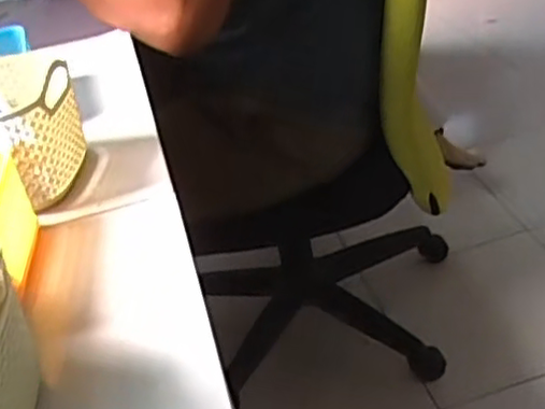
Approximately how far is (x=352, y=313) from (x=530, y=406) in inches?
13.94

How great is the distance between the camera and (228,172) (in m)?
1.114

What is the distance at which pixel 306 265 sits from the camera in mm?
1533

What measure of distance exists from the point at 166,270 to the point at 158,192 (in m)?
0.102

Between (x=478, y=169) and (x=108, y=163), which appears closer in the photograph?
(x=108, y=163)

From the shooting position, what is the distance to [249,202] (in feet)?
3.750

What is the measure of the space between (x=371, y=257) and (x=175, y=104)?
25.96 inches

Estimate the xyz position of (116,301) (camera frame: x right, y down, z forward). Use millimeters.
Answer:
(-92, 58, 430)

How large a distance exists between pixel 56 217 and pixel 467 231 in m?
1.315

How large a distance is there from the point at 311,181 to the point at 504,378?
52.8 cm

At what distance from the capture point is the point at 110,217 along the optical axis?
20.23 inches

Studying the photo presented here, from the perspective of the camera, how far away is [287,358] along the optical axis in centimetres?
132.6

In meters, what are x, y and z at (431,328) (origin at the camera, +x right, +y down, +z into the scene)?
(0.299, 0.233, 1.356)

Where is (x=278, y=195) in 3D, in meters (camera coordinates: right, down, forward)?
(0.010, -0.014, 1.137)

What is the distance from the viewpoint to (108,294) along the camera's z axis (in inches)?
17.22

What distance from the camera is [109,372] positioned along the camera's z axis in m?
0.385

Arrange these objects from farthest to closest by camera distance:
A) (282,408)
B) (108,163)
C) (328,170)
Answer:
(282,408), (328,170), (108,163)

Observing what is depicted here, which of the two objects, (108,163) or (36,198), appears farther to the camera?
(108,163)

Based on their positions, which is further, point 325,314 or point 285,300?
point 285,300

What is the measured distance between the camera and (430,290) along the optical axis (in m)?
1.414

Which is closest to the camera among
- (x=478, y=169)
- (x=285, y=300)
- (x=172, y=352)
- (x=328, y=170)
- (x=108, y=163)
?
(x=172, y=352)

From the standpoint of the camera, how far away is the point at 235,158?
1.103 meters

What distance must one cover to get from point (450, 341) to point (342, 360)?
20.6 centimetres
